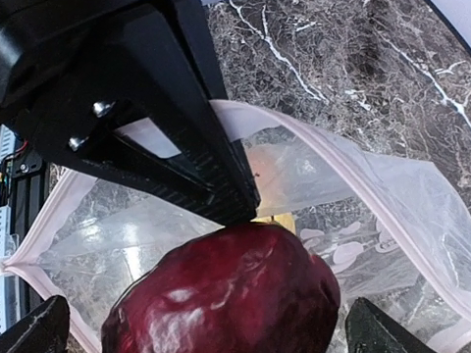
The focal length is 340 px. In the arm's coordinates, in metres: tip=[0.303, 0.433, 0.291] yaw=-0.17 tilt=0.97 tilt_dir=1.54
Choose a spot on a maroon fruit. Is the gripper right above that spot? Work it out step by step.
Maroon fruit: pixel (237, 306)
Where the gripper would land: (209, 320)
Gap right in the image ~ 0.011 m
Gap up in the image ~ 0.004 m
Image right, in the arm's axes = (cos(yaw), sin(yaw)) = (cos(-0.17), sin(-0.17)) = (0.986, -0.169)
Image up, in the arm's axes = (-sin(yaw), cos(yaw)) = (0.169, 0.986)
Move = gap right * image right + gap up * image up = 0.011 * (0.986, -0.169) + 0.004 * (0.169, 0.986) = (0.012, 0.002) m
Goal = tip + move = (0.303, 0.433) + (0.012, 0.002) = (0.315, 0.435) m
Length of the move = sqrt(0.012**2 + 0.002**2) = 0.012 m
Lined up (within 0.02 m)? 0.012 < 0.02, so yes
